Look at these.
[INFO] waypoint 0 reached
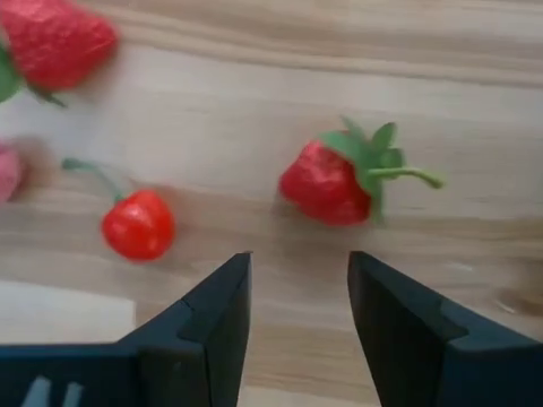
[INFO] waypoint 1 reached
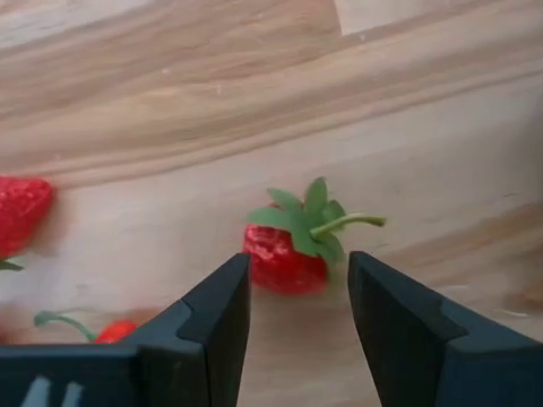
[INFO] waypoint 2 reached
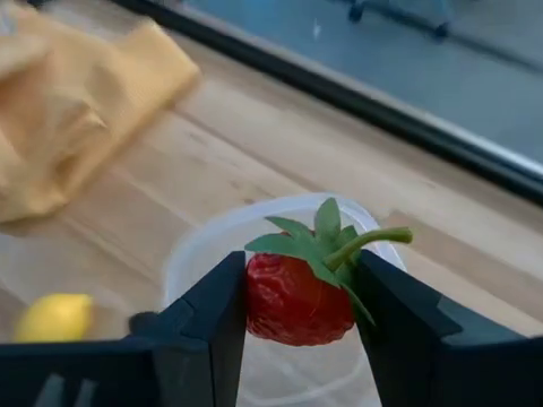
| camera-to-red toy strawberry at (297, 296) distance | 89 millimetres |
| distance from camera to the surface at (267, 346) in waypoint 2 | 280 millimetres |
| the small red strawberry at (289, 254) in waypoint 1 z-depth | 123 millimetres |
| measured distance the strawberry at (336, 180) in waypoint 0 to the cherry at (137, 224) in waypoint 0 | 71 millimetres |
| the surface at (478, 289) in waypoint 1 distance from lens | 130 millimetres |
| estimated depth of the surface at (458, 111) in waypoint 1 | 128 millimetres |
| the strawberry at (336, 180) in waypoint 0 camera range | 116 millimetres |
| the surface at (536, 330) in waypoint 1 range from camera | 129 millimetres |
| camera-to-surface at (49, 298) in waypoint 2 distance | 271 millimetres |
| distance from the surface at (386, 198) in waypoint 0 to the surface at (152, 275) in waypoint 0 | 100 millimetres |
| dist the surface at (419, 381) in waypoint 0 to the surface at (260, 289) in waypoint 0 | 89 millimetres |
